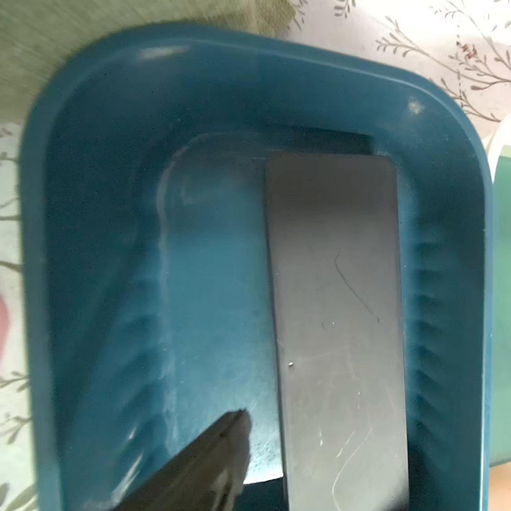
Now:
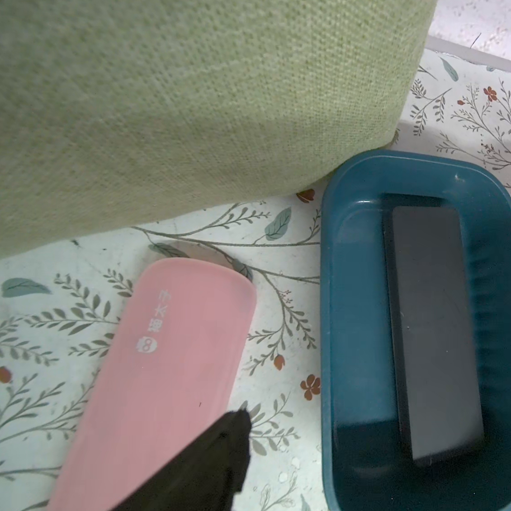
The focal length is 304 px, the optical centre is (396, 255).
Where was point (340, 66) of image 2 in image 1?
out of view
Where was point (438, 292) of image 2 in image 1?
[351, 303]
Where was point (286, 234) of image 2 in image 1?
hidden
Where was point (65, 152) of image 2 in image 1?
out of view
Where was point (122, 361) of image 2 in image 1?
out of view
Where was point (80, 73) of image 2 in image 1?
out of view
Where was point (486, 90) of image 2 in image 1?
out of view
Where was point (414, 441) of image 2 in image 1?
out of view
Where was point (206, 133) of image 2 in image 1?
out of view
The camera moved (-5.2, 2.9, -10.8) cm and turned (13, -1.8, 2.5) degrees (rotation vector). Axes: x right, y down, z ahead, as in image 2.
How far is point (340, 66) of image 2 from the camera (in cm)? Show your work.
Same point in image 1: out of view, so can't triangulate
Estimated depth: about 11.6 cm
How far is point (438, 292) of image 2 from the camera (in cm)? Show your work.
Same point in image 1: (351, 303)
Lens distortion: small
With the camera's turn undone = (351, 303) rotated by (-13, 1.8, -2.5) degrees = (362, 379)
Parallax in y = 379 - 292 = 87 px
Pixels from centre = 379 - 255 = 124 px
Depth = (focal length * move down - pixels from centre * move ahead) / parallax = (304 * 2.9 - 124 * (-10.8)) / 87 = (881.6 - (-1339.2)) / 87 = 2220.8 / 87 = 25.5 cm
